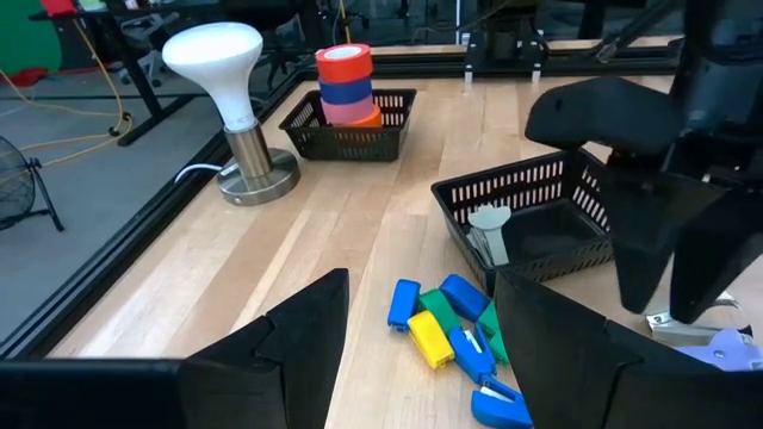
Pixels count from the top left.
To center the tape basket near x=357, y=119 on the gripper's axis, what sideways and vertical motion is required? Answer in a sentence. For a straight-on approach to the tape basket near x=357, y=119, shift the end effector 1.8 inches left and 0.4 inches up.
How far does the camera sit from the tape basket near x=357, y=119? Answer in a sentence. From where the picture was taken, the tape basket near x=357, y=119 is about 18.4 inches away.
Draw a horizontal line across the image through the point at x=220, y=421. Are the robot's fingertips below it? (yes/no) No.
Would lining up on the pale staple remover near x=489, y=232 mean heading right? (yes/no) Yes.
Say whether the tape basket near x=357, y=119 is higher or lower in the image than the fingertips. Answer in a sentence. In the image, the tape basket near x=357, y=119 appears higher than the fingertips.
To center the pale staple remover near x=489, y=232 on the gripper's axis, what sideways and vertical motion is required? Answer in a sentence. The alignment correction needed for the pale staple remover near x=489, y=232 in the tool frame is 3.0 inches right and 2.6 inches down.
